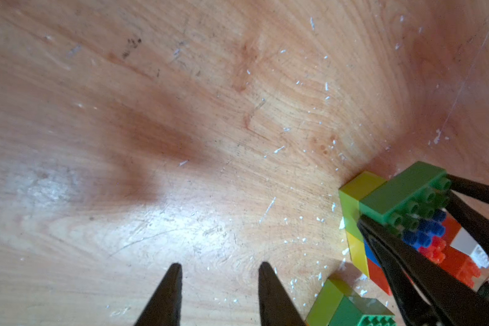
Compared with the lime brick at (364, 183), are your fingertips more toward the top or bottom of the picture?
bottom

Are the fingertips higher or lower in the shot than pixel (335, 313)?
higher

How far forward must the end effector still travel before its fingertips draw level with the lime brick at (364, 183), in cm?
about 8.8 cm

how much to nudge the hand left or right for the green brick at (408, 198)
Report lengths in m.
right 0.146 m

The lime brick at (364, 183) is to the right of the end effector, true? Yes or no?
yes

